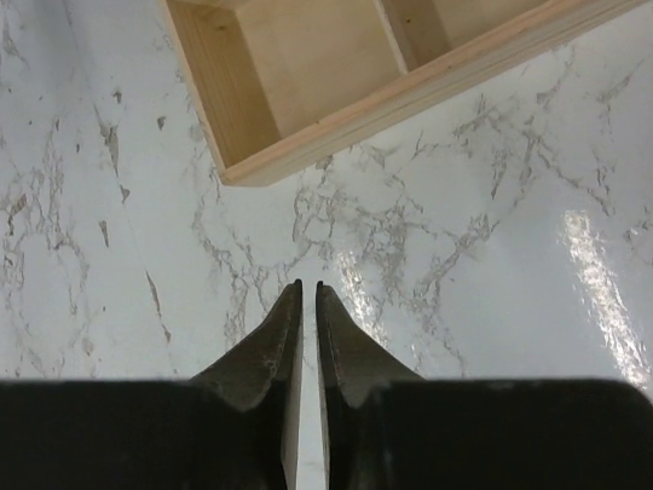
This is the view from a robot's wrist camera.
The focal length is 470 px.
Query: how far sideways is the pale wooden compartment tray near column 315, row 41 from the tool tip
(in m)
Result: 0.003 metres right
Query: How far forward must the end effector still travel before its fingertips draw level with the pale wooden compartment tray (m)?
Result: ~0.182 metres
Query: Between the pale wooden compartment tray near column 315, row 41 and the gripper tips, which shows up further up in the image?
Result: the pale wooden compartment tray near column 315, row 41
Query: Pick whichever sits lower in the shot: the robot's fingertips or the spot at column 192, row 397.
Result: the spot at column 192, row 397
